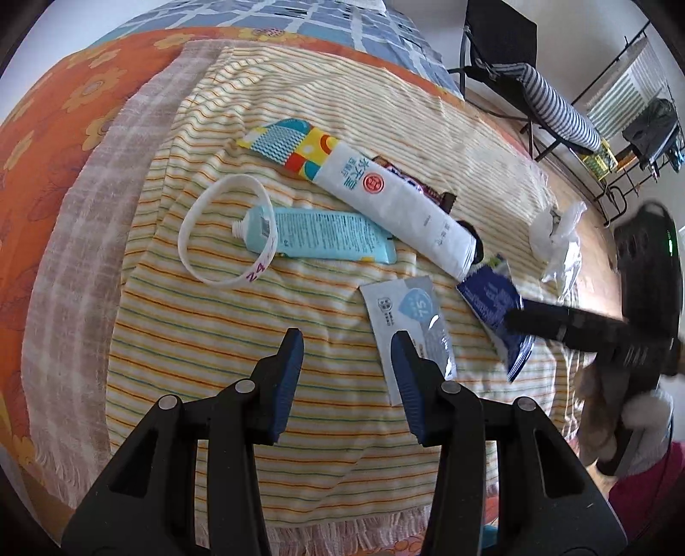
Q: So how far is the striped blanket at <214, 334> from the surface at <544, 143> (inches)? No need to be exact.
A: 90 in
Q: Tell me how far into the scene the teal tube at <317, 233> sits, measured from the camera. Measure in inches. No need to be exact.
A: 6 in
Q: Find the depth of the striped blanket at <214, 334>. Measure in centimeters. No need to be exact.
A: 13 cm
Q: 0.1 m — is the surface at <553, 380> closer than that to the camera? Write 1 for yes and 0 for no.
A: 0
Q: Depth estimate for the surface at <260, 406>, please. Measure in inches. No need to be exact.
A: 3 in
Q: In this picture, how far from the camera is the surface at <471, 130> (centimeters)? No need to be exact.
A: 32 cm
